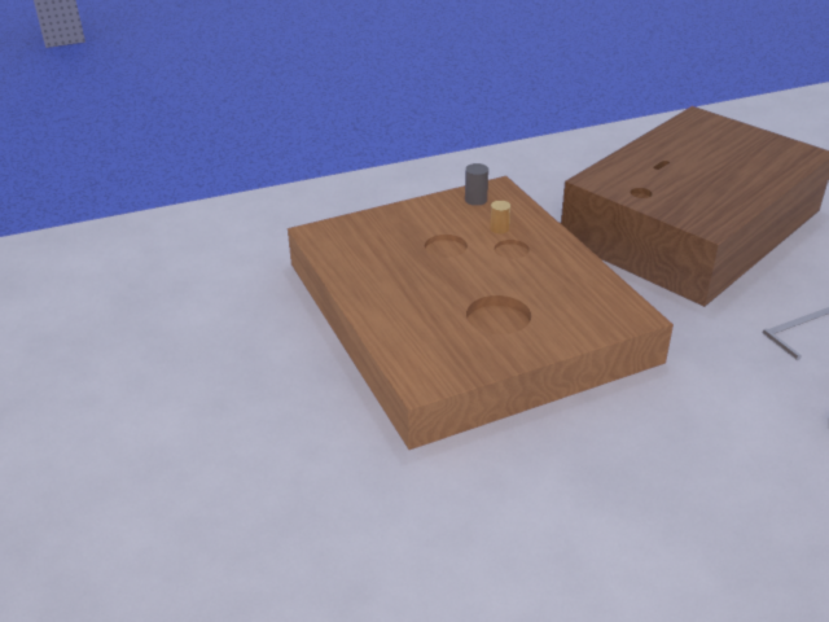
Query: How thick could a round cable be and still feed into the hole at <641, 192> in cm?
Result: 1.6
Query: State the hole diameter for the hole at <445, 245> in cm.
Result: 3.1
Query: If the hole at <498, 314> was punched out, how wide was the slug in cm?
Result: 4.2
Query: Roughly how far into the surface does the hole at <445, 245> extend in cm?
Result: 0.5
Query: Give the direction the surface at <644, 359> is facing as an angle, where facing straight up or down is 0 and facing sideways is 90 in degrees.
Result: 90
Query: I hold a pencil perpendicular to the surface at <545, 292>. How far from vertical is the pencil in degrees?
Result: 0
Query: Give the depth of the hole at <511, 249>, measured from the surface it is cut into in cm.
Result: 0.4
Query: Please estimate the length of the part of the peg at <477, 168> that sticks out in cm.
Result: 2.7
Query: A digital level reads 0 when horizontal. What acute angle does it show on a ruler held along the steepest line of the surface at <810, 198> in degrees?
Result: 90
